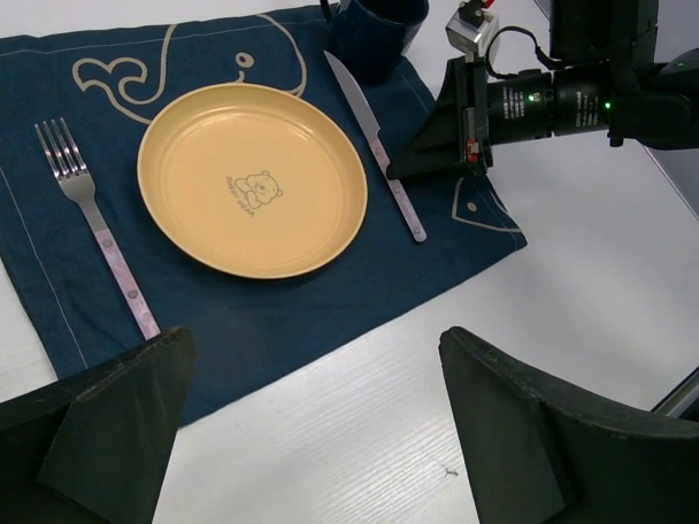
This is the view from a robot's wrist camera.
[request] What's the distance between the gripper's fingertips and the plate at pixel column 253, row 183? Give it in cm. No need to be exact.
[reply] 29 cm
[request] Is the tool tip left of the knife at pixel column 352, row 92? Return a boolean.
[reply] true
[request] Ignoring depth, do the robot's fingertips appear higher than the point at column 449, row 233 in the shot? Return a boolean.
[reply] false
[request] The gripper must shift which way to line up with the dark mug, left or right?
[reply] right
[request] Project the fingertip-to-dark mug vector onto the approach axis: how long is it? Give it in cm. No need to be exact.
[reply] 39 cm
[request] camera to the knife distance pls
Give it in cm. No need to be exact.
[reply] 49 cm
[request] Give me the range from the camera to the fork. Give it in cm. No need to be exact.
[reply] 36 cm
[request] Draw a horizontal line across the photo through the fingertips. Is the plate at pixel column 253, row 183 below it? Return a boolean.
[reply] false
